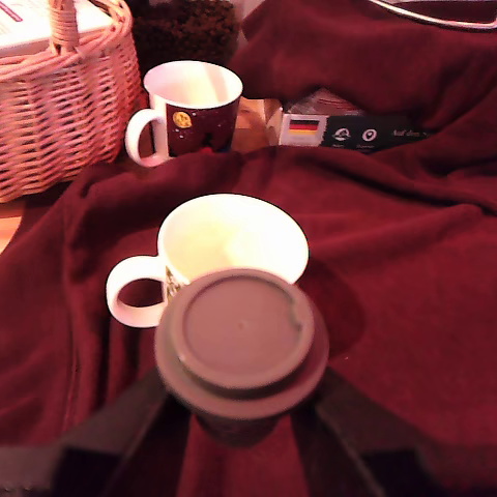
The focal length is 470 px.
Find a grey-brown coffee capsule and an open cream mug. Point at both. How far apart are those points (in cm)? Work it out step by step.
Grey-brown coffee capsule: pixel (240, 337), depth ≈ 9.3 cm
Open cream mug: pixel (232, 243), depth ≈ 30.3 cm
Difference in the image plane ≈ 2.3 cm
Depth difference = 30.3 - 9.3 = 21.0 cm
Distance = sqrt(difference in the image plane^2 + depth difference^2) = sqrt(2.3^2 + 21.0^2) = 21.1 cm
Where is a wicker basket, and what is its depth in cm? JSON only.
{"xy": [7, 115], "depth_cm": 32.0}
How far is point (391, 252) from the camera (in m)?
0.366
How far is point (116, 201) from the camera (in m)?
0.339
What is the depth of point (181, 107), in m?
0.365
